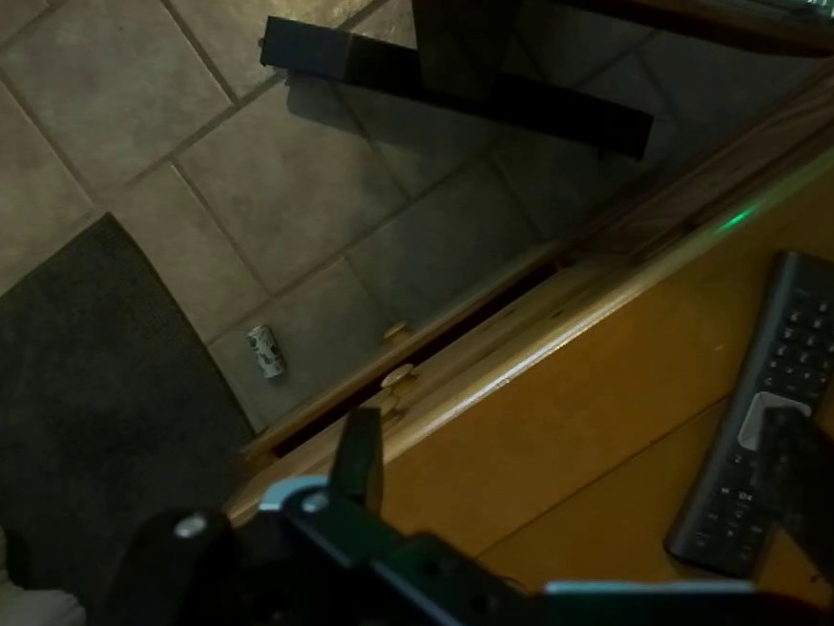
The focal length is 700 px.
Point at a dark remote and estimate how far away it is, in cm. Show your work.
Location: (815, 289)
Opposite edges: (705, 569), (828, 262)
Size in pixels = sqrt((828 - 705)**2 + (569 - 262)**2) = 331 px
Actual size ~ 18.5 cm
Distance from the camera = focal length * actual size / size in pixels = 700 * 18.5 / 331 = 39.1 cm
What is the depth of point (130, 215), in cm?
123.1
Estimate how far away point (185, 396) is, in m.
1.278
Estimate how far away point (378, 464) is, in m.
0.141
